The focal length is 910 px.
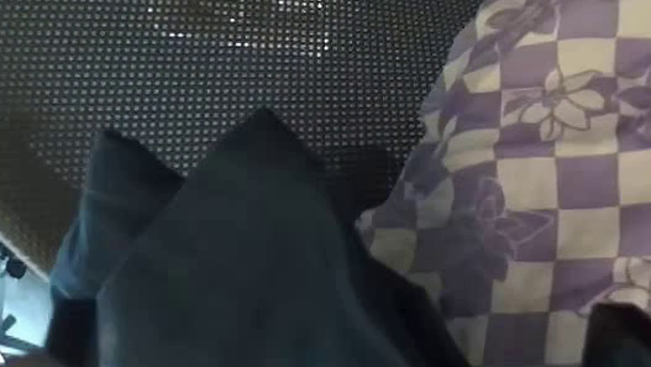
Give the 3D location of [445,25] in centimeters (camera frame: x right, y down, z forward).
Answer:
(5.4, -7.4, 44.2)

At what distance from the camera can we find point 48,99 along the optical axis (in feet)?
1.115

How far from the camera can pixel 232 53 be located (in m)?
0.387

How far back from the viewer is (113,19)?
362 millimetres

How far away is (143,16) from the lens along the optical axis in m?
0.369

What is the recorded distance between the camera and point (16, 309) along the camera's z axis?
322.2 centimetres

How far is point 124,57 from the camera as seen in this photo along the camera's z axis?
361 millimetres

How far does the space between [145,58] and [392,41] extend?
0.120 metres

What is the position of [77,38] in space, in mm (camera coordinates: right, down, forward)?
(-98, -58, 351)

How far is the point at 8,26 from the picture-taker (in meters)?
0.337

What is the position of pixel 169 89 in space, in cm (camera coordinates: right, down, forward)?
(-6.4, -3.9, 36.8)

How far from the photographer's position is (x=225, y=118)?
0.376m

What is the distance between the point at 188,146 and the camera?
36.5 centimetres
